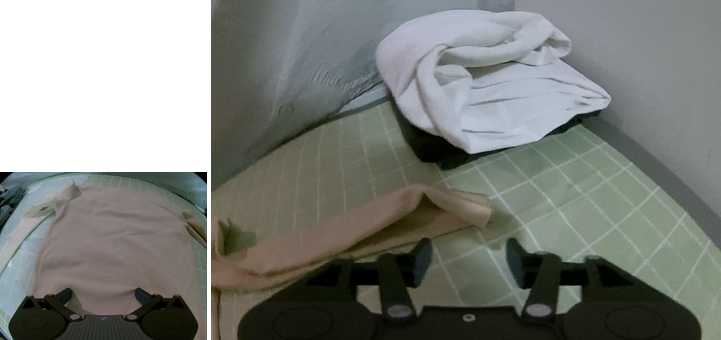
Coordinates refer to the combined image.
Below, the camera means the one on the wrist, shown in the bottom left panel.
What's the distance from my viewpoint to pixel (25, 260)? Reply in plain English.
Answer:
From where the picture was taken, pixel (25, 260) is about 16.2 centimetres away.
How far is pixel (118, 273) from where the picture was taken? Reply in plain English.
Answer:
The z-distance from the camera to pixel (118, 273) is 14.9 centimetres.
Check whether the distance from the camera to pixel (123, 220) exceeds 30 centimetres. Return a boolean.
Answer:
false
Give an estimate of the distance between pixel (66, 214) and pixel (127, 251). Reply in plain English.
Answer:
The distance of pixel (66, 214) from pixel (127, 251) is about 16.9 centimetres.
